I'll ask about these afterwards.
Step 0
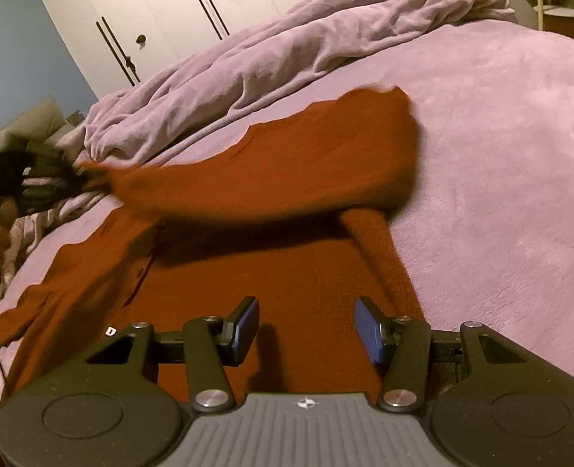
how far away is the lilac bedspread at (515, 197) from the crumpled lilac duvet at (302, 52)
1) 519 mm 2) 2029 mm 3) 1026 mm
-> 1
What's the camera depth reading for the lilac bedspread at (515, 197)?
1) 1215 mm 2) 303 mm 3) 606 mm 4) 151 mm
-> 4
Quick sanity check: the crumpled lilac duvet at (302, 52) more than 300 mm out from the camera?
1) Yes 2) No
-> 1
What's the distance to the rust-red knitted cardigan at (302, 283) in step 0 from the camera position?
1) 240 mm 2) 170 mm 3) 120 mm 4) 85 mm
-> 2
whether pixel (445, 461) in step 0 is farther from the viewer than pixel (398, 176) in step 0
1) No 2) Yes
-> 1
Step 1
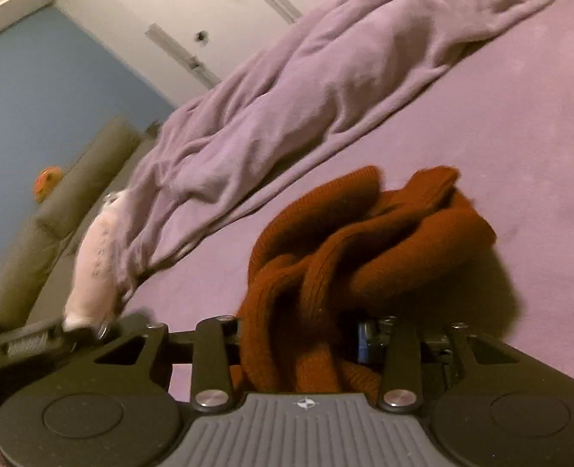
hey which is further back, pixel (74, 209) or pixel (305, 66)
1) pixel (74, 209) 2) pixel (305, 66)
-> 1
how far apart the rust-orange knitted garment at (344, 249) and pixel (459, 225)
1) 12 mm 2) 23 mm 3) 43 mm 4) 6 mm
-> 3
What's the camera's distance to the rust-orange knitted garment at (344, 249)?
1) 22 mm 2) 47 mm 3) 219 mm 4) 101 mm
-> 4
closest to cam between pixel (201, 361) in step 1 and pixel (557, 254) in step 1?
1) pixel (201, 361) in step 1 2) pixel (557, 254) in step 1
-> 1
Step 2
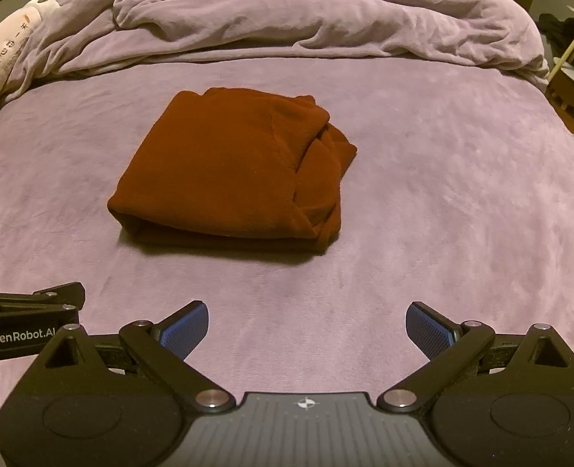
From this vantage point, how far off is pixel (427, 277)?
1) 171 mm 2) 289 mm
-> 2
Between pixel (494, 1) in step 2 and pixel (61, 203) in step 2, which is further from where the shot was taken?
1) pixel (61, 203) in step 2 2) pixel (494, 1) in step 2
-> 2
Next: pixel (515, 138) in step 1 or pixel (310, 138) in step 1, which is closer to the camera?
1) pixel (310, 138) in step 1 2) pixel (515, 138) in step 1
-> 2
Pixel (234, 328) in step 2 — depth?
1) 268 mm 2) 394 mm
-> 1
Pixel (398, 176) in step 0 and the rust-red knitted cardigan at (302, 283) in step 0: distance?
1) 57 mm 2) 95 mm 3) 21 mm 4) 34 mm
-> 2
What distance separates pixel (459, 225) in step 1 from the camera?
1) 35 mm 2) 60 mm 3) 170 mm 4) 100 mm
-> 4
